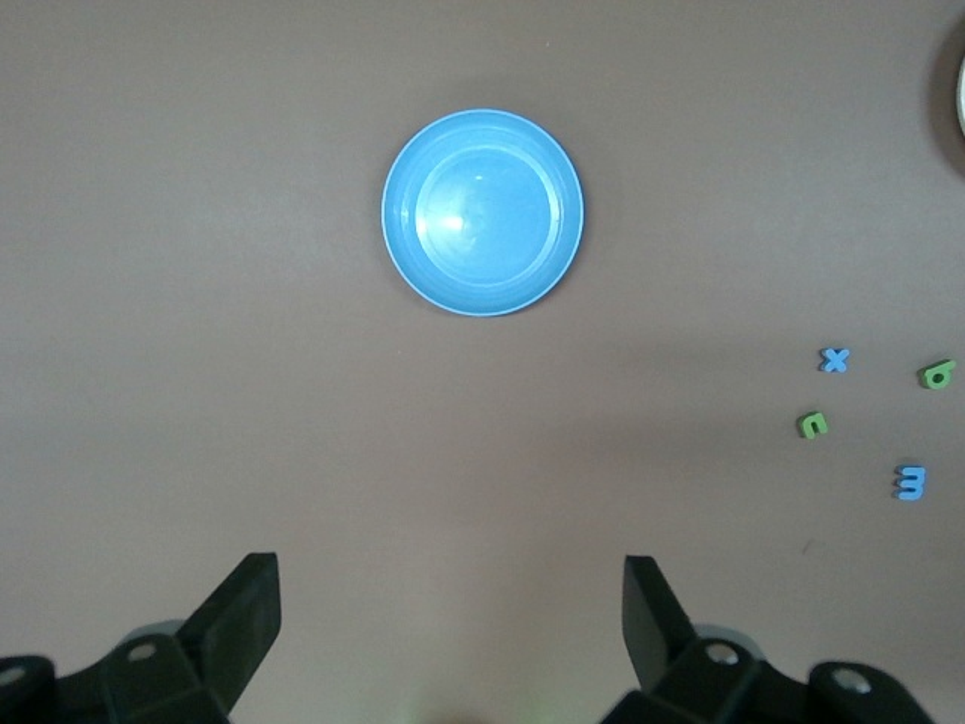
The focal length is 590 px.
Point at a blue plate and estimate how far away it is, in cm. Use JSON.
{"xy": [484, 196], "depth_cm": 59.0}
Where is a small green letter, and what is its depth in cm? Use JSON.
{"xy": [937, 376], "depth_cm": 60.6}
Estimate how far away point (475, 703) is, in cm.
68.5
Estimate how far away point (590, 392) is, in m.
0.62
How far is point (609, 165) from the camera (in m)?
0.59
